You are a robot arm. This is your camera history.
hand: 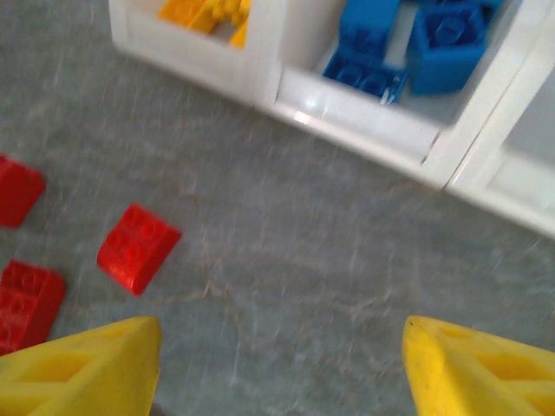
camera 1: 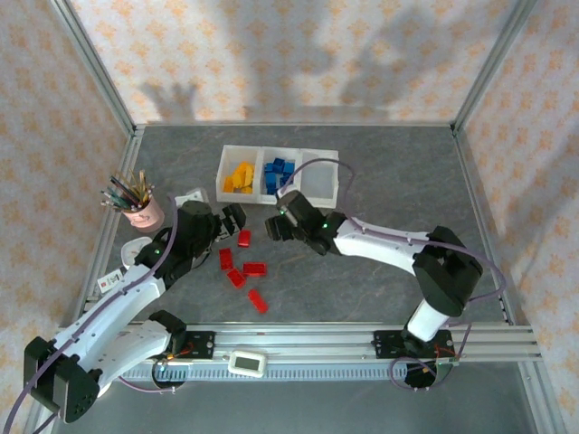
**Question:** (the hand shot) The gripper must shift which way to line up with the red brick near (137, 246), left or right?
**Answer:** left

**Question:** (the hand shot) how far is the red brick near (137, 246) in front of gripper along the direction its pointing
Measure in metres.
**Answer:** 0.098

